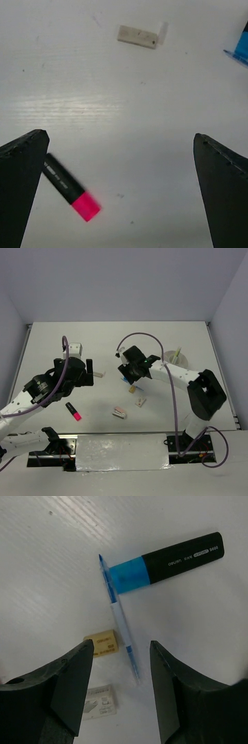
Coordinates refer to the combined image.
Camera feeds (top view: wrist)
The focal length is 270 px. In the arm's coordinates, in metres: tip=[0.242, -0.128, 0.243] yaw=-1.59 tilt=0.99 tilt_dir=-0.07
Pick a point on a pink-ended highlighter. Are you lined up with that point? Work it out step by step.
Pink-ended highlighter: pixel (69, 186)
Spot straight below the gripper: (114, 137)
Error right in the image ≈ -0.059 m
Error up in the image ≈ -0.066 m
Image right, in the arm's axes = (cos(yaw), sin(yaw)) = (cos(-1.59), sin(-1.59)) = (-0.019, -1.000)
Image up, in the arm's axes = (-sin(yaw), cos(yaw)) = (1.000, -0.019)
Move = error right × image right + error up × image up = -0.059 × (-0.019, -1.000) + (-0.066) × (1.000, -0.019) = (-0.065, 0.060) m
Goal = tip + move = (0.242, -0.128) + (-0.065, 0.060) = (0.177, -0.068) m
Distance to move = √((-0.065)² + 0.060²) = 0.088 m
Lined up (within 0.02 m)? 0.088 ≥ 0.02, so no
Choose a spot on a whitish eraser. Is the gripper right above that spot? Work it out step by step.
Whitish eraser: pixel (139, 36)
Spot straight below the gripper: (114, 137)
Error right in the image ≈ 0.034 m
Error up in the image ≈ 0.141 m
Image right, in the arm's axes = (cos(yaw), sin(yaw)) = (cos(-1.59), sin(-1.59)) = (-0.019, -1.000)
Image up, in the arm's axes = (-sin(yaw), cos(yaw)) = (1.000, -0.019)
Move = error right × image right + error up × image up = 0.034 × (-0.019, -1.000) + 0.141 × (1.000, -0.019) = (0.140, -0.037) m
Goal = tip + move = (0.242, -0.128) + (0.140, -0.037) = (0.382, -0.165) m
Distance to move = √(0.140² + (-0.037)²) = 0.145 m
Lined up (within 0.02 m)? 0.145 ≥ 0.02, so no
